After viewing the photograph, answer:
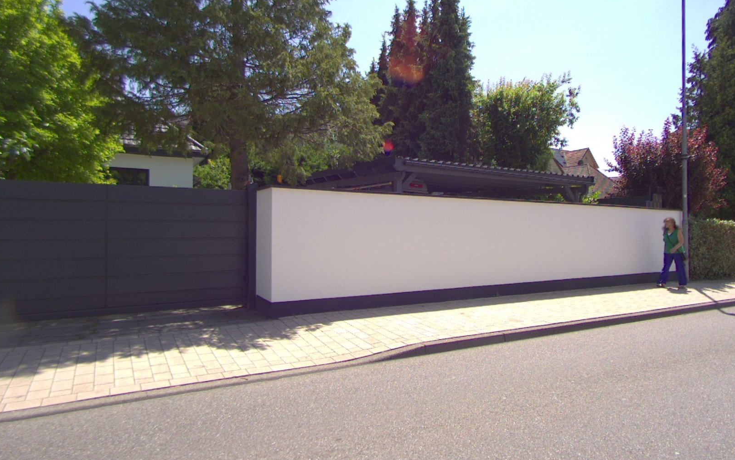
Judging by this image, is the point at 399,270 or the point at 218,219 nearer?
the point at 218,219

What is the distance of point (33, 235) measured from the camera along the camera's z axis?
5854 mm

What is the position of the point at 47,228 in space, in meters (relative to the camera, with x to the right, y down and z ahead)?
(-4.19, -0.02, 5.90)

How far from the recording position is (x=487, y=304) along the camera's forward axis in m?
7.83

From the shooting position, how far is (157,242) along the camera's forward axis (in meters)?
6.57

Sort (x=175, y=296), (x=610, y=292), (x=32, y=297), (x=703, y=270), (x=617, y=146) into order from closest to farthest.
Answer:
(x=32, y=297)
(x=175, y=296)
(x=610, y=292)
(x=703, y=270)
(x=617, y=146)

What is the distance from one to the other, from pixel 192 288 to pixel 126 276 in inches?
35.8

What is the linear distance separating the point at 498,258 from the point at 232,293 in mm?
5086

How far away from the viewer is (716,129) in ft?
62.3

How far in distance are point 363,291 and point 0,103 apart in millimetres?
11168

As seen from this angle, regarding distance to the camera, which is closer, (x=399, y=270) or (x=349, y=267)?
(x=349, y=267)

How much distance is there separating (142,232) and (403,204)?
13.4 ft

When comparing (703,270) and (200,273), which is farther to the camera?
(703,270)

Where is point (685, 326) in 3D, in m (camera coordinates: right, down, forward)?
(4.99, 1.44, 7.02)

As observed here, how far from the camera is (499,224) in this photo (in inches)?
350

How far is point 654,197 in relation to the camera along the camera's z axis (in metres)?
12.5

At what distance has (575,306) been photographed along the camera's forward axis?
776 cm

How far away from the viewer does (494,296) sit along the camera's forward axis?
27.6 ft

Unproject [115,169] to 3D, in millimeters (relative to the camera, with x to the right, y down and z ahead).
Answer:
(-10532, -2443, 18808)

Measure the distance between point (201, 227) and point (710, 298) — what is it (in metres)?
9.94

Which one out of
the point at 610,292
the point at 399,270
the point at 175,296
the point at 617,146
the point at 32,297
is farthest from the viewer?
the point at 617,146

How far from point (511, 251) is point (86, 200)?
7.39 metres

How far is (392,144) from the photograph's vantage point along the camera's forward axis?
20.2m
